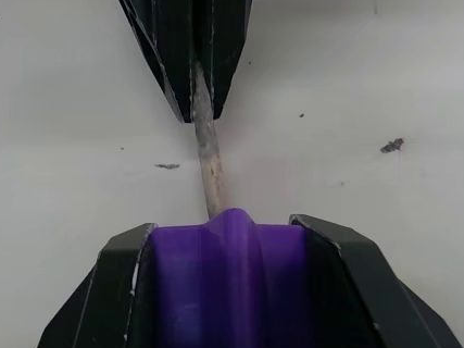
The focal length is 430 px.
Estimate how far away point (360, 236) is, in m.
0.079
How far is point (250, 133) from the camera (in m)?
0.110
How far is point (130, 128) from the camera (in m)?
0.113
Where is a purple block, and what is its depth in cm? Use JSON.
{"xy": [234, 303], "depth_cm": 7.6}
